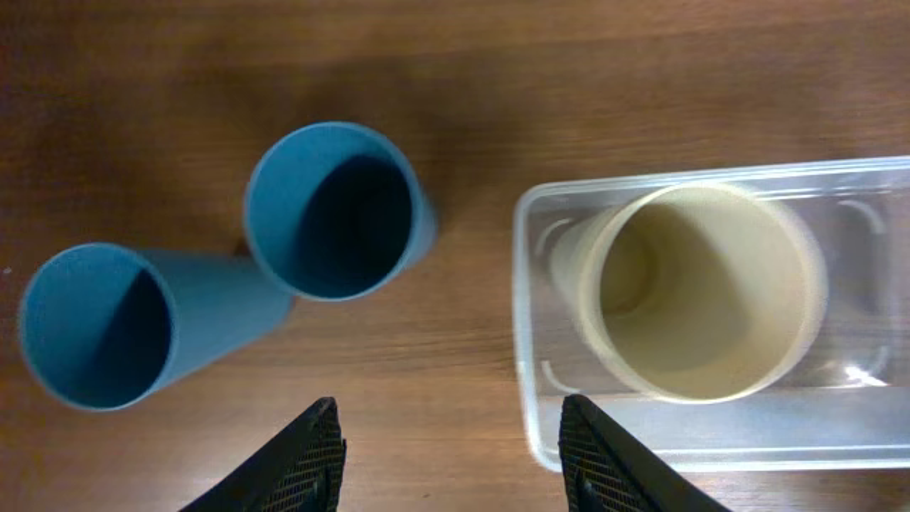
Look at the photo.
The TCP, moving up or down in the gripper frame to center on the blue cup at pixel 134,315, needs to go 4 inches down.
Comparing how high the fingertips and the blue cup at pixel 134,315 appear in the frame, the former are lower.
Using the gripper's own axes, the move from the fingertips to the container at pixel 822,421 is 10 inches right, 7 inches down and 7 inches forward.
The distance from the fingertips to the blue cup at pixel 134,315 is 12 inches.
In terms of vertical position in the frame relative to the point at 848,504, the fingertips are further up.
